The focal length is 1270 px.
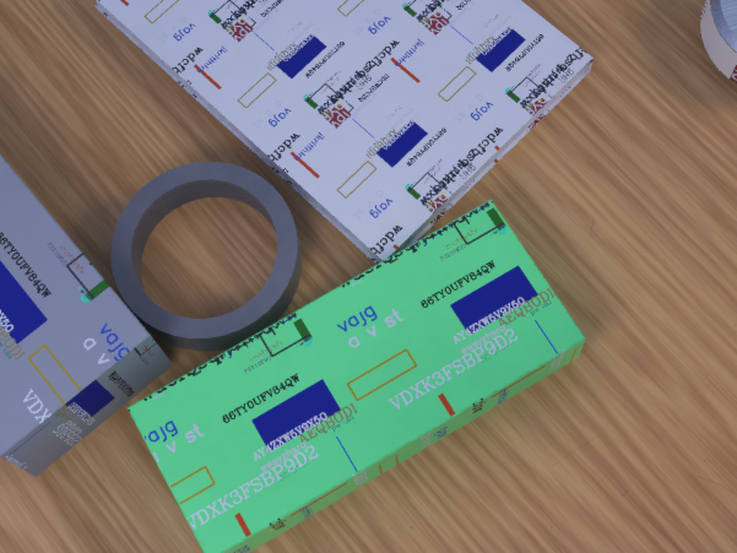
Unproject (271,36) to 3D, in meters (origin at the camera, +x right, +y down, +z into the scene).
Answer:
(-0.053, -0.132, 0.693)

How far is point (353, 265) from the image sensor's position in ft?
2.186

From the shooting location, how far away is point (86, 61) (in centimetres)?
71.4

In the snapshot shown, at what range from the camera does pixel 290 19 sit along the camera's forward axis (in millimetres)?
696

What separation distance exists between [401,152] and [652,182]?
134mm

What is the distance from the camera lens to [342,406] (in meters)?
0.605

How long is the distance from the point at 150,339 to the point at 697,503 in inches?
10.87

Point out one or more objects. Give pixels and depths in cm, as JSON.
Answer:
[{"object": "book", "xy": [358, 83], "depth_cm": 68.1}, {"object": "box", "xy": [355, 383], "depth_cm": 60.8}]

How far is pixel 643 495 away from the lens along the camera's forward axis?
621 mm

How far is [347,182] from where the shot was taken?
66.3 centimetres

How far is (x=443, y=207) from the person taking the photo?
2.198ft

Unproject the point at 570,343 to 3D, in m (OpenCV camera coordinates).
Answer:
(0.097, 0.032, 0.609)

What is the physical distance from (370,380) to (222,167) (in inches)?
5.63

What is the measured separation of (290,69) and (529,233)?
0.157 meters

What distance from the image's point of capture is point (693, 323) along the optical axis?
2.124 ft
